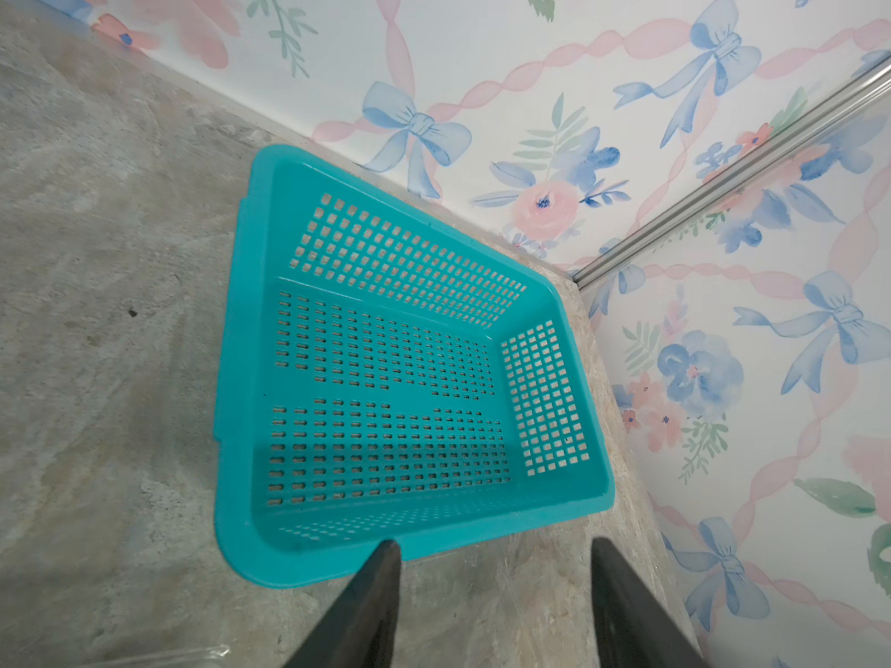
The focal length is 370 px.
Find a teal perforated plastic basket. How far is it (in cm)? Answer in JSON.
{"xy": [407, 421], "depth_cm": 36.4}
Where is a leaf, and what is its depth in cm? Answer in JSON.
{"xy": [841, 495], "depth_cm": 53.7}
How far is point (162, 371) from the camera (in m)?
0.25
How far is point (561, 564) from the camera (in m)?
0.44
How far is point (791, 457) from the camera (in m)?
0.58
